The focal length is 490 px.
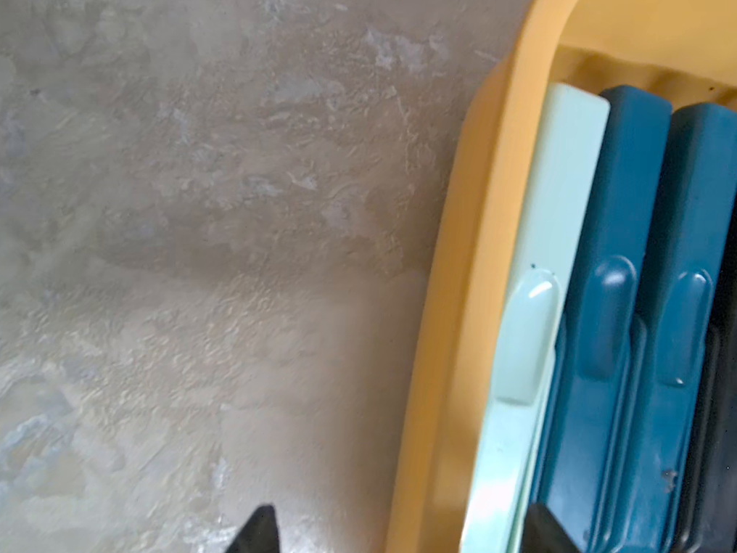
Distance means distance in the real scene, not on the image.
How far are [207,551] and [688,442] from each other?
15.3 centimetres

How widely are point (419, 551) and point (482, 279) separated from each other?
5.2 centimetres

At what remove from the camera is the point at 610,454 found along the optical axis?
0.14 meters

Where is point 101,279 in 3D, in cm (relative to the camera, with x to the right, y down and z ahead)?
(-7.7, 0.0, 15.0)

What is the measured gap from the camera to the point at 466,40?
161 mm

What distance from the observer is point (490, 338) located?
0.312 ft

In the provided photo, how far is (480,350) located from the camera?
0.10 metres

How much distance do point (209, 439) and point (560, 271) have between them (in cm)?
11.6

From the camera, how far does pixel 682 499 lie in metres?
0.15

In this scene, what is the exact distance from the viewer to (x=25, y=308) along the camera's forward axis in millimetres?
147

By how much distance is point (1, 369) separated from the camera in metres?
0.15

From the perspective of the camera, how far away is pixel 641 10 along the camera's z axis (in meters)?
0.12

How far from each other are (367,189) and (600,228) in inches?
2.89

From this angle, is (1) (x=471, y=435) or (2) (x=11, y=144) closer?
(1) (x=471, y=435)

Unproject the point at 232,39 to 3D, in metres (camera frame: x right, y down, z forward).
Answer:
(-0.041, -0.068, 0.150)

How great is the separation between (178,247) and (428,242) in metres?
0.08

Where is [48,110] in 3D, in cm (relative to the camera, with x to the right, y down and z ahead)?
(-8.9, -4.4, 14.4)

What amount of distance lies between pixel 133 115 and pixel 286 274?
0.06 meters

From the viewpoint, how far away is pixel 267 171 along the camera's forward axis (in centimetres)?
15.5

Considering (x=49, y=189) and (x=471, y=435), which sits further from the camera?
(x=49, y=189)
